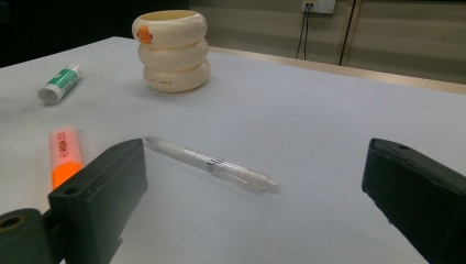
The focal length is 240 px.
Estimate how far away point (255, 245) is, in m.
0.159
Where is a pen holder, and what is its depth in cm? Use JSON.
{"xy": [168, 31], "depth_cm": 29.2}
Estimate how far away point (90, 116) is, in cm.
30.3
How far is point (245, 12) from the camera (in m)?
1.481
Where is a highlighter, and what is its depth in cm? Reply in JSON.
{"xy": [64, 141], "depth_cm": 23.7}
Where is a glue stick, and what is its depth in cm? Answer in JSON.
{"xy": [60, 85], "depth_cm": 34.2}
